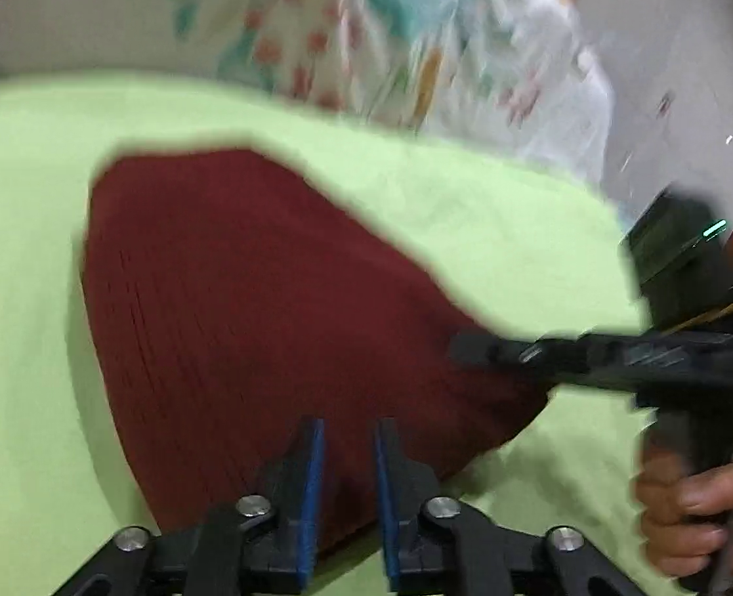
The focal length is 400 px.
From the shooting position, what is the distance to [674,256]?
0.538 ft

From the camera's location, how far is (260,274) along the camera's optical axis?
17.9cm

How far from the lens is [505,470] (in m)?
0.249

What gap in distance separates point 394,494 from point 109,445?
0.150 metres

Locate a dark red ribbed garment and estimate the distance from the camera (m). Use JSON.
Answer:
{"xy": [238, 289], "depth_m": 0.167}

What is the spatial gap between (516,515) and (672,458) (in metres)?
0.112

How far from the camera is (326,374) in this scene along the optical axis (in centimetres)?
15.3

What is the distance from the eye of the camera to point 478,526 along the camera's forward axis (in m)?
0.065

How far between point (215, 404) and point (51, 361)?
4.81 inches

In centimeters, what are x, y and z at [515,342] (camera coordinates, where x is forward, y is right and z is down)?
(17.8, 6.8, 2.0)

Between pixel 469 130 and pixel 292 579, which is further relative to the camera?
pixel 469 130

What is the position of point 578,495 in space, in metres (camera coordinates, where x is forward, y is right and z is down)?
(0.251, 0.163, 0.145)

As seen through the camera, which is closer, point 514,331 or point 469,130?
point 514,331

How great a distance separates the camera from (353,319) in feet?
0.600

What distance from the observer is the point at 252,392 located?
13.7cm

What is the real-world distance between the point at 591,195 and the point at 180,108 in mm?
913

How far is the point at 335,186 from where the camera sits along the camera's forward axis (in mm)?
419

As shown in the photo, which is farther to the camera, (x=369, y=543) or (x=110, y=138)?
(x=110, y=138)
